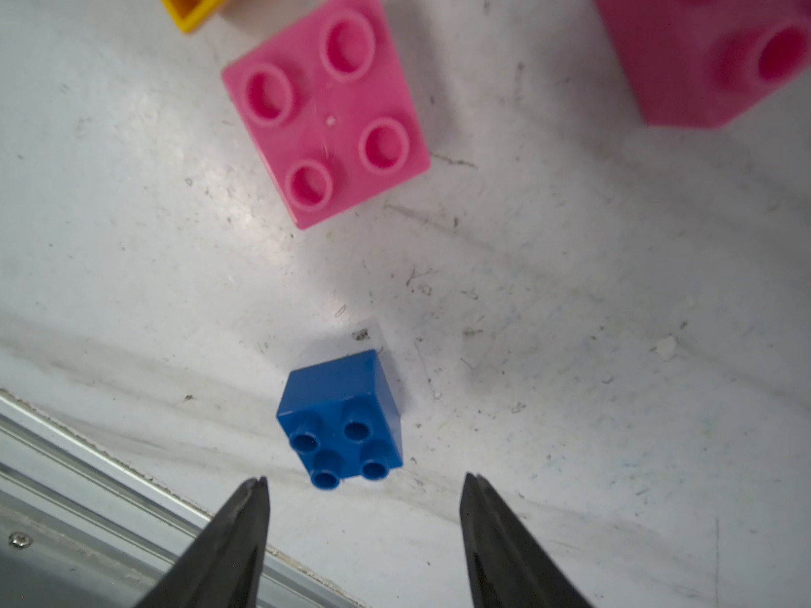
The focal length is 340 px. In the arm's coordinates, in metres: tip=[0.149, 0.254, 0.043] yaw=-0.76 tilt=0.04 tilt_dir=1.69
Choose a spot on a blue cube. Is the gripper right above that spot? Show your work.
Blue cube: pixel (342, 416)
Spot straight below the gripper: (366, 470)
Error right in the picture ≈ -0.007 m
Error up in the picture ≈ 0.019 m
Picture right, in the arm's axes = (cos(yaw), sin(yaw)) = (cos(-0.76), sin(-0.76)) = (0.725, -0.689)
Picture up, in the arm's axes = (-sin(yaw), cos(yaw)) = (0.689, 0.725)
Move = error right · picture right + error up · picture up = -0.007 · (0.725, -0.689) + 0.019 · (0.689, 0.725) = (0.008, 0.019) m
Target = tip + move = (0.149, 0.254) + (0.008, 0.019) = (0.157, 0.273) m
Length of the move = √(0.008² + 0.019²) = 0.021 m
Lined up (within 0.02 m)? 0.021 ≥ 0.02, so no
